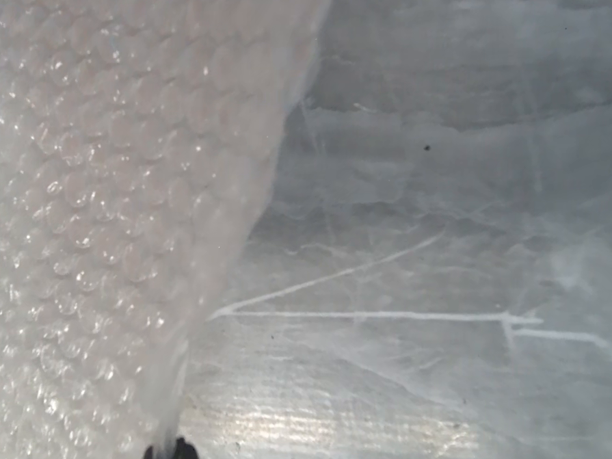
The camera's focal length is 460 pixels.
**Could you estimate how far the point at (406, 130) is from the camera?**
0.144 meters

**How far from the camera would you say the point at (20, 59) is?**
0.129 meters

**Report the depth value at the point at (552, 311).**
0.152 meters

**Let me know the depth of the point at (379, 193).**
0.147 meters

**Has the point at (247, 278) got more than 0.097 meters of space between it and the camera? Yes or no?**
yes

**What's the depth of the point at (331, 314) in this frame?**
0.154 meters

**How far from the point at (247, 278) is the point at (20, 59)?**
0.101 meters

**Please compute the straight-line distance between the point at (331, 314) and the point at (552, 311).**
0.058 meters

